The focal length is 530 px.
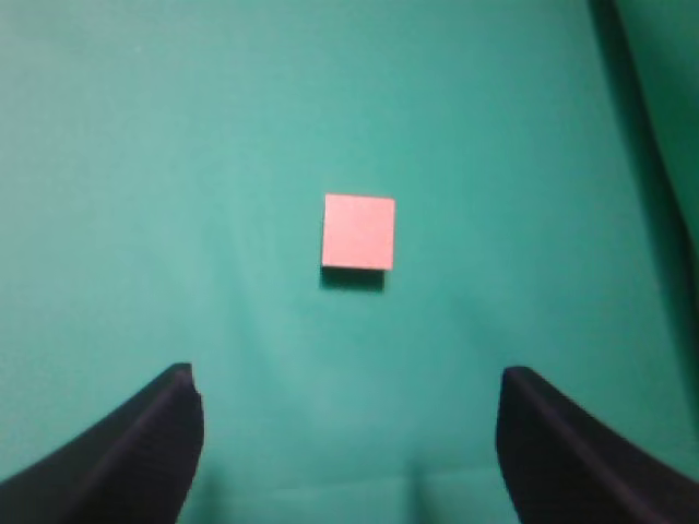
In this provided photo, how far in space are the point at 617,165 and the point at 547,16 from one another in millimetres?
88

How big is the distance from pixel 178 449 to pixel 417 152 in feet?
0.666

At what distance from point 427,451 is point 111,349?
157mm

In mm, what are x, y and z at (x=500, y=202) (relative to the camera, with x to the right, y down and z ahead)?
(77, -21, 276)

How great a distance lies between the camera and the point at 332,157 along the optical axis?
271 mm

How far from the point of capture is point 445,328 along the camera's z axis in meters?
0.267

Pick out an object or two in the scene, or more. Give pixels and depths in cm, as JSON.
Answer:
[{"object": "table", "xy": [165, 165], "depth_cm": 26.3}]

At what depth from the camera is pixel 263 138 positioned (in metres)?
0.269

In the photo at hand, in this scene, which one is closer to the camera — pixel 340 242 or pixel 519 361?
pixel 340 242

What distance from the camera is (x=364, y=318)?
26.4cm

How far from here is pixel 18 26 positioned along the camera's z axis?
26.5 centimetres

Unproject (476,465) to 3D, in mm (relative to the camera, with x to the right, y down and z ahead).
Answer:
(60, 108, 262)

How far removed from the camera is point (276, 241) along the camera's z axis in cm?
26.4

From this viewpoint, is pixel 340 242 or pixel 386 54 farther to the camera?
pixel 386 54

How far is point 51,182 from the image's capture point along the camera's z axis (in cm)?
25.8

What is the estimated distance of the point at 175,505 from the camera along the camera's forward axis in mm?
104

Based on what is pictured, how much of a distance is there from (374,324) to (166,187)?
0.399 feet
